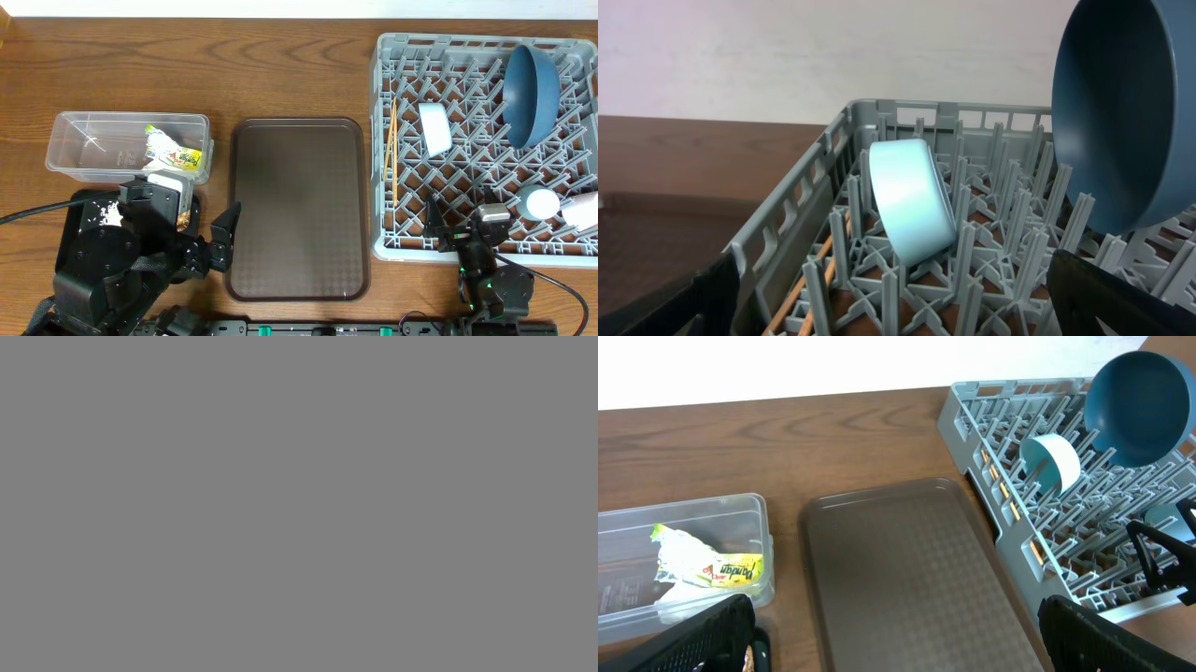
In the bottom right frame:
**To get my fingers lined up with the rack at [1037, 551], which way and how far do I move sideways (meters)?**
Right by 0.216 meters

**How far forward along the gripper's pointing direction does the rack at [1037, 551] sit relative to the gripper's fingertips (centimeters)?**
~32.3 centimeters

